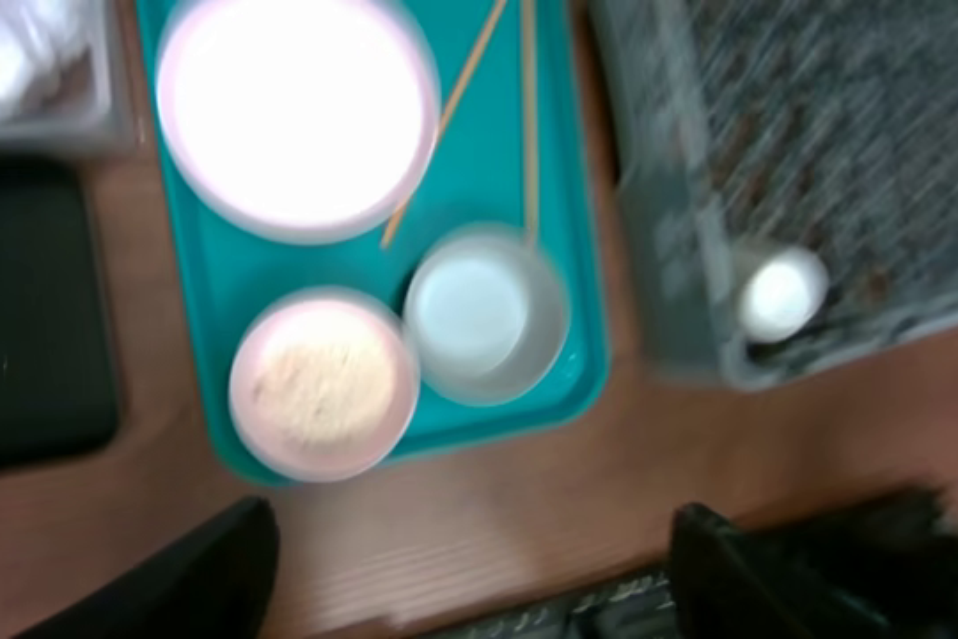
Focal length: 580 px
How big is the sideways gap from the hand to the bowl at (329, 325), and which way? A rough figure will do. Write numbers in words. Four inches to the left
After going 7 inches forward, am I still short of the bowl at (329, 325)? Yes
